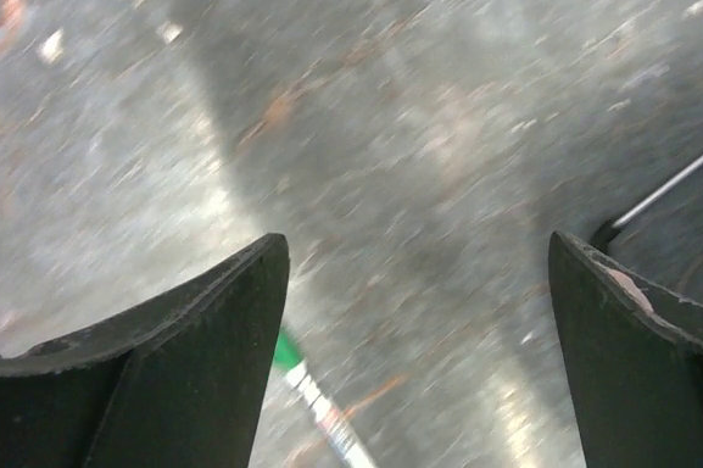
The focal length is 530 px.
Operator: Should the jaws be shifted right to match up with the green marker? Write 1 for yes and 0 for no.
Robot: 0
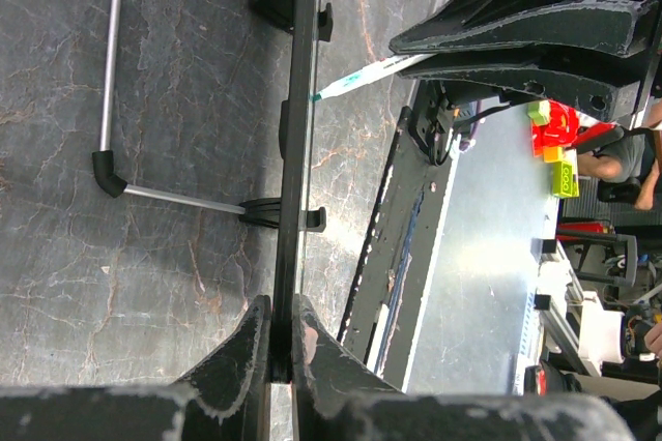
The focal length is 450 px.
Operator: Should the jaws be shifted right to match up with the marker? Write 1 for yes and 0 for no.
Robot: 1
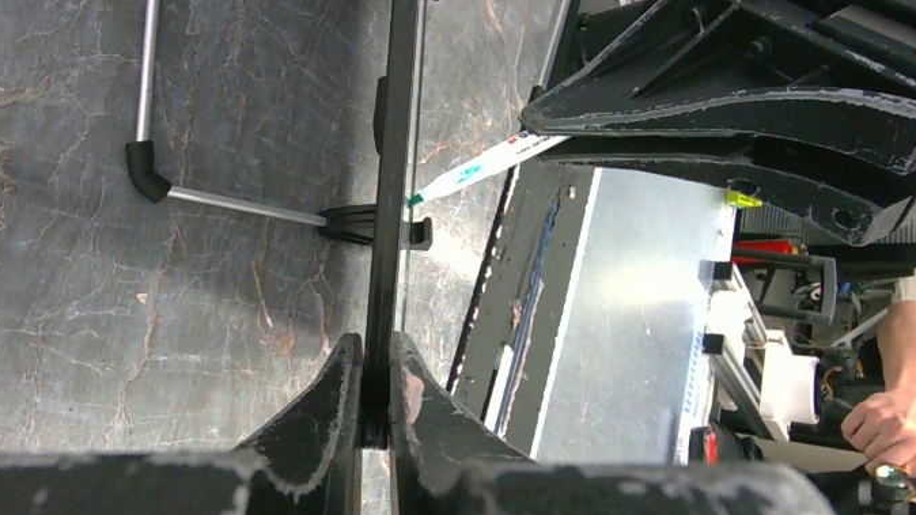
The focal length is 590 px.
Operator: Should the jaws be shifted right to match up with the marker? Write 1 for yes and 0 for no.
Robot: 1
